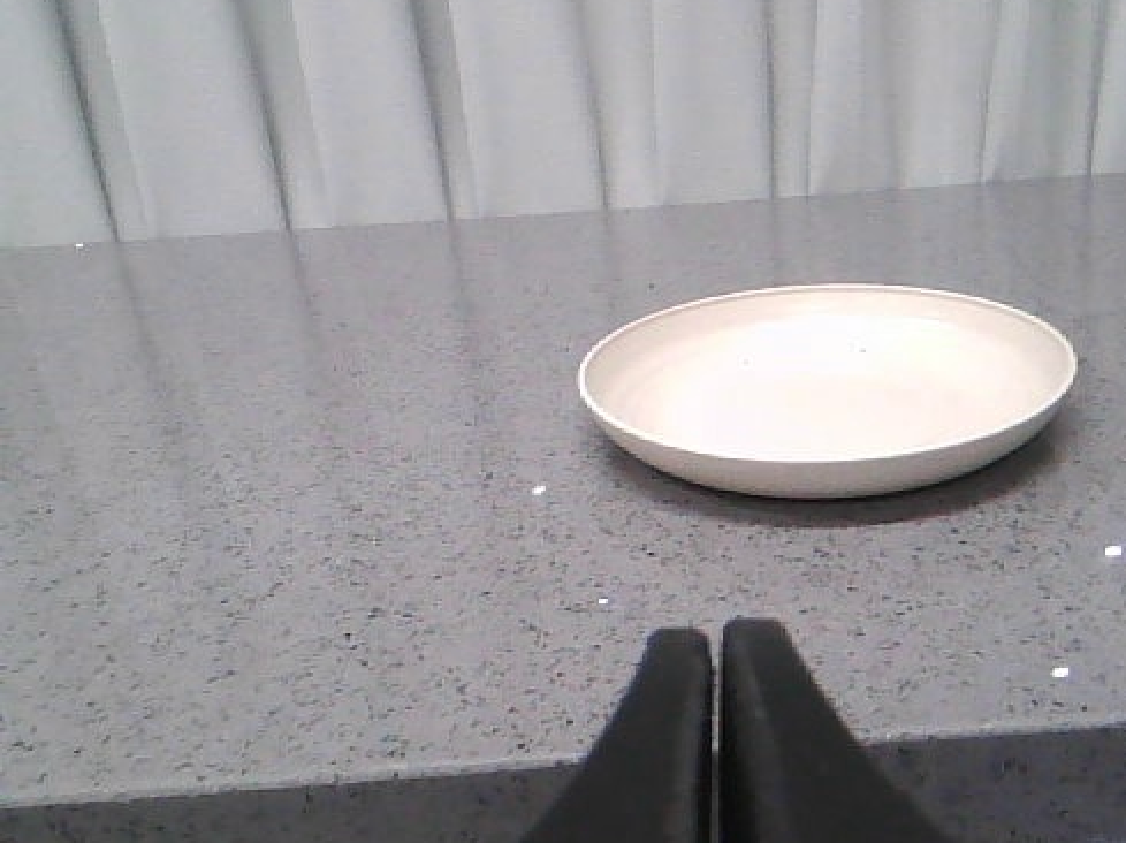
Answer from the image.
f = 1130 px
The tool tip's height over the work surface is 0.114 metres.
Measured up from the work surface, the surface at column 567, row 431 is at 0.000 metres.
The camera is 0.189 metres above the work surface.
